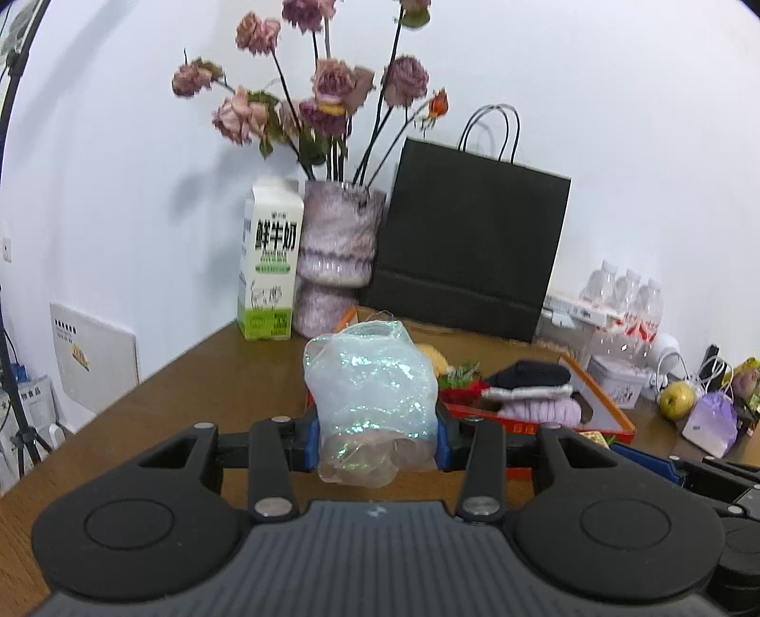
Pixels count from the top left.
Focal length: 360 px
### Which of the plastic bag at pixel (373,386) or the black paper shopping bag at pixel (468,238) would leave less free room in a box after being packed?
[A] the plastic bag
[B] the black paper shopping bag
[B] the black paper shopping bag

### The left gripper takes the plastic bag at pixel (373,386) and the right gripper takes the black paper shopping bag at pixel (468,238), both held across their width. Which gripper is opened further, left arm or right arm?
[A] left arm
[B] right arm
[B] right arm

